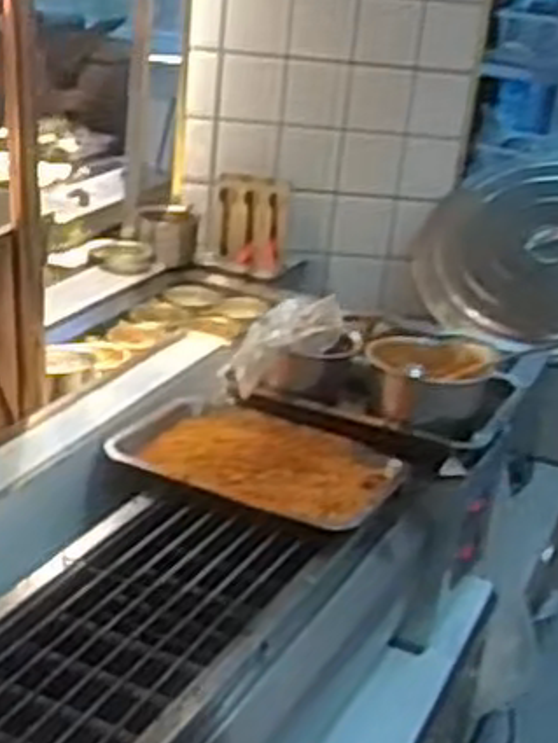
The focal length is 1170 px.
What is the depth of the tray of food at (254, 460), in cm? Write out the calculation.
Edge pixels: (135, 429), (380, 508)
Real span ≈ 28.3 cm
Span in pixels = √((380 - 135)² + (508 - 429)²) = 257 px
Distance = focal length × real span / span in pixels = 1170 × 28.3 / 257 = 128.8 cm
